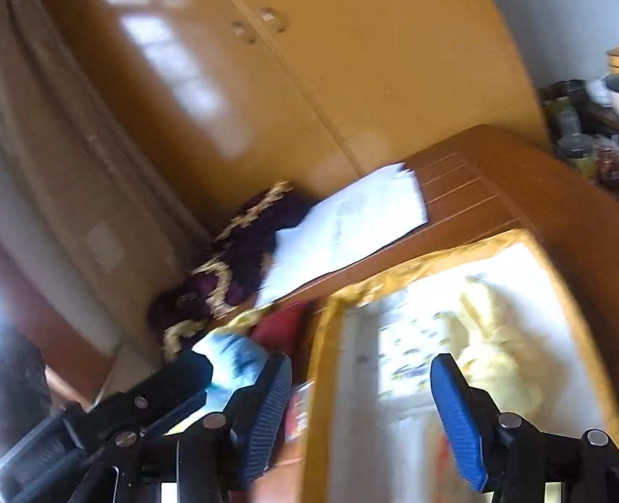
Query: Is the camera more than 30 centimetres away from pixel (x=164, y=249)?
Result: yep
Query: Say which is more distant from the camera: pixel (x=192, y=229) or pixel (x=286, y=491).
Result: pixel (x=192, y=229)
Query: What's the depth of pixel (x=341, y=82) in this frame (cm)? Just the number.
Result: 56.2
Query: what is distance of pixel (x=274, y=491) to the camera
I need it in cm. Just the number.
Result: 22.1
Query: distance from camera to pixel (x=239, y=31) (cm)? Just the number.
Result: 52.8
